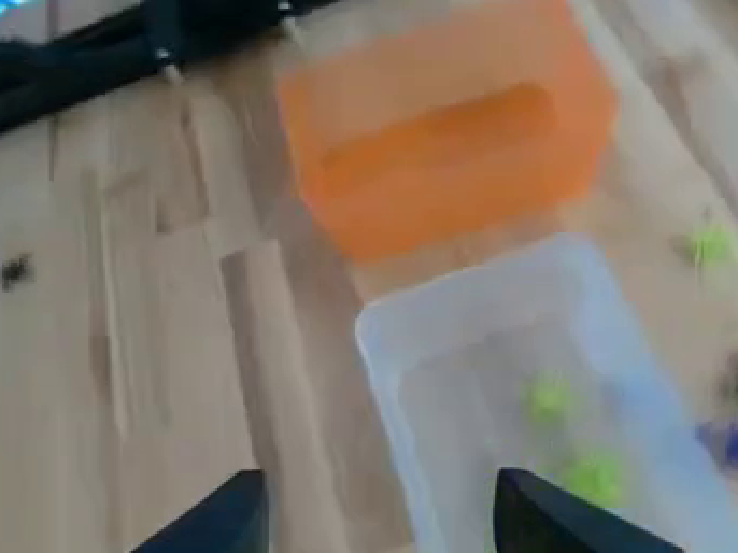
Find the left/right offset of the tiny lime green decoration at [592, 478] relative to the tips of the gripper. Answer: 127 mm to the right.
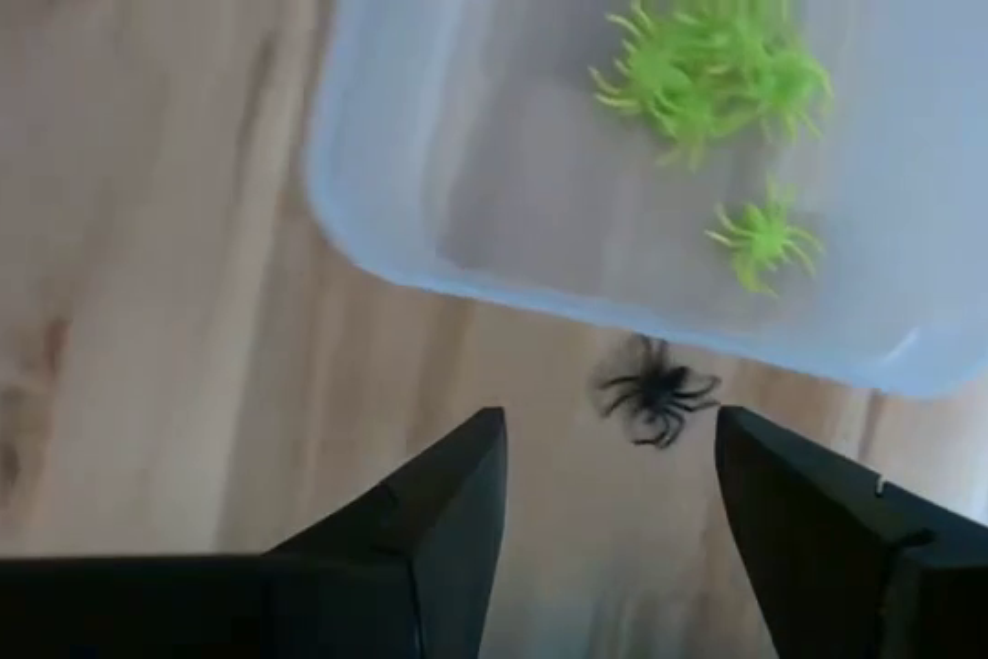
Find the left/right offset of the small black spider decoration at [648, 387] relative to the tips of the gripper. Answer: 13 mm to the right.
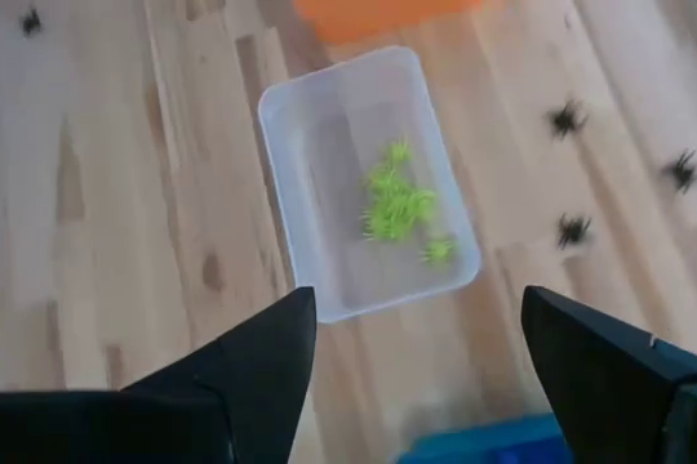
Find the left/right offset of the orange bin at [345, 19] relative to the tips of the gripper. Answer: 47 mm to the left.
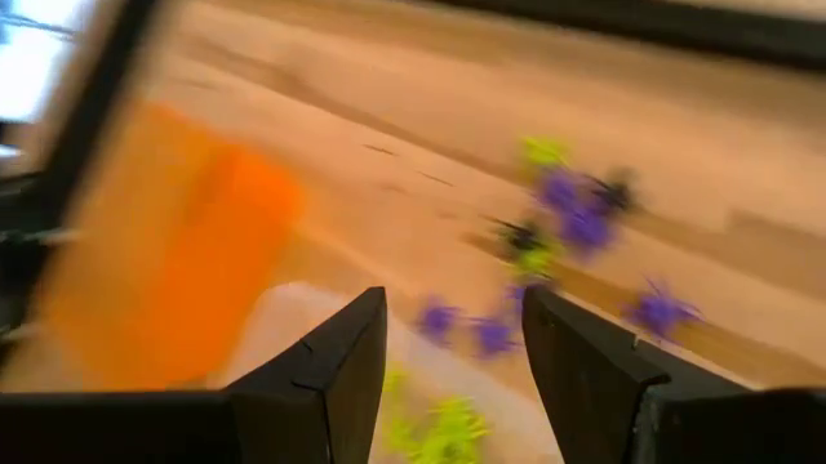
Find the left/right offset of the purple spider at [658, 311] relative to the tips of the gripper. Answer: 106 mm to the right.
